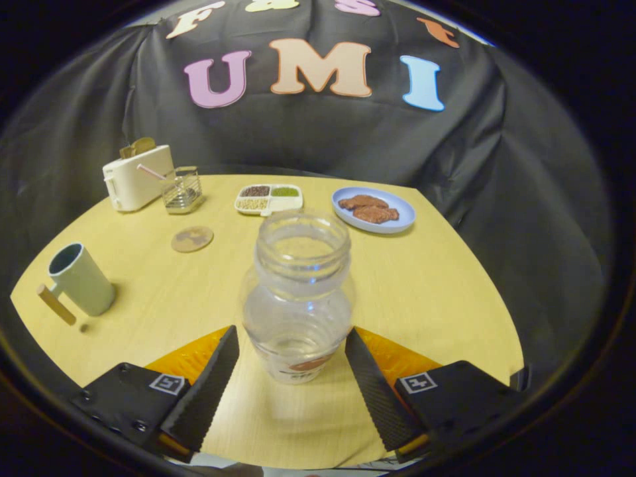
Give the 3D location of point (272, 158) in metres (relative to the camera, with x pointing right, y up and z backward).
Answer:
(-0.158, 0.333, -0.727)

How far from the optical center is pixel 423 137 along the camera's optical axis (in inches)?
23.51

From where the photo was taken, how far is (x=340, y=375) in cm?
18.0

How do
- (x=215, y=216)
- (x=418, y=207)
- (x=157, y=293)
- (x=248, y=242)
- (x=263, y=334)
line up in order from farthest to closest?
(x=418, y=207)
(x=215, y=216)
(x=248, y=242)
(x=157, y=293)
(x=263, y=334)

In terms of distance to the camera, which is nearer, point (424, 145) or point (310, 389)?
point (310, 389)

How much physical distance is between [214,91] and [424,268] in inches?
35.65

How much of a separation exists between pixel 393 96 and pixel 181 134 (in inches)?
32.30

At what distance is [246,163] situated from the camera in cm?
74.9

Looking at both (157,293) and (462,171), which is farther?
(462,171)

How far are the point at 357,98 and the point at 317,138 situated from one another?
0.217 m

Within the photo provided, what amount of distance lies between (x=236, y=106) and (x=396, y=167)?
61.5 cm

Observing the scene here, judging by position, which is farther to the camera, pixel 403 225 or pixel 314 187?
pixel 314 187

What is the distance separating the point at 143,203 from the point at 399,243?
0.655 metres

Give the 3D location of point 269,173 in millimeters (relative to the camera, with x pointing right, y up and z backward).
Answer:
(-177, 279, -766)

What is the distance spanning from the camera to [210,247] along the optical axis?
0.345m

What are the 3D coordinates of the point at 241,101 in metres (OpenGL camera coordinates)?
(-0.254, 0.562, -0.588)

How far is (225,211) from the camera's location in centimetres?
45.0

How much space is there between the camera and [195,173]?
1.479ft

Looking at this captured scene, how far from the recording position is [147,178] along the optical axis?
45.3 cm

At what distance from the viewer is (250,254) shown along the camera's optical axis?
1.101ft

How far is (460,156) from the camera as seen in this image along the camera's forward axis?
1.982 feet

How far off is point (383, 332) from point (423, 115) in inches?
29.01

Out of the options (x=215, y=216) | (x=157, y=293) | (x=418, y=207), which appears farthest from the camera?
(x=418, y=207)
